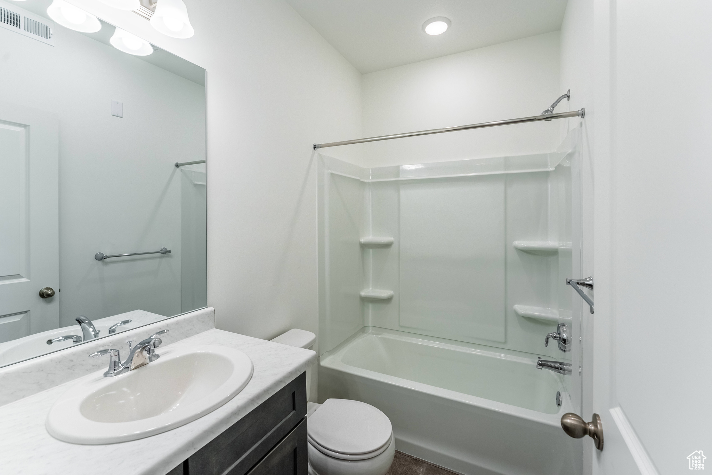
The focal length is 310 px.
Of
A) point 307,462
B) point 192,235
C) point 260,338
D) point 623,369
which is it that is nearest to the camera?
point 623,369

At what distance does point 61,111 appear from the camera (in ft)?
3.16

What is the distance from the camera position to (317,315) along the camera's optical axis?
7.18 ft

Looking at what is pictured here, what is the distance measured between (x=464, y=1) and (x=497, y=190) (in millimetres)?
1190

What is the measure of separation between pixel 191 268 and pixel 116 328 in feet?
1.12

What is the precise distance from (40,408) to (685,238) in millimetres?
1318

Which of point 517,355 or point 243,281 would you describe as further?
point 517,355

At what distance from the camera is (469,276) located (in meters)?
2.34

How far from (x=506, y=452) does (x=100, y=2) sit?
2517 millimetres

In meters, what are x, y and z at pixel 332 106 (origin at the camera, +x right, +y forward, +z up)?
(-0.18, 2.34, 0.99)

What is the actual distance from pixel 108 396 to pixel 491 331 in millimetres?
2209

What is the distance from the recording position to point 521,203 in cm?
216

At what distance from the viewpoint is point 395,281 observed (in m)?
2.61

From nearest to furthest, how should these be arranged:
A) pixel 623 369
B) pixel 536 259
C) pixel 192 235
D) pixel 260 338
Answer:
pixel 623 369 → pixel 192 235 → pixel 260 338 → pixel 536 259

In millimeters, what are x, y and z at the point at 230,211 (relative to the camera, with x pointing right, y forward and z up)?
(-600, 1487, 127)

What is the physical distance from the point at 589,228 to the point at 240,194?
1535mm

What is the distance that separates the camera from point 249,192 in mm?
1593

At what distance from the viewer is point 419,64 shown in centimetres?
254

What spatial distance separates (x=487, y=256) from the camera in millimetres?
2277

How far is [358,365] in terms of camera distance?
2.30 meters

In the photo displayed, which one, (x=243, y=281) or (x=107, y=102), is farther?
(x=243, y=281)

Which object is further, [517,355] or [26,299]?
[517,355]

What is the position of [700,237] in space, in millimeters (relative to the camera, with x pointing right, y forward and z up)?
(343, 309, 0)
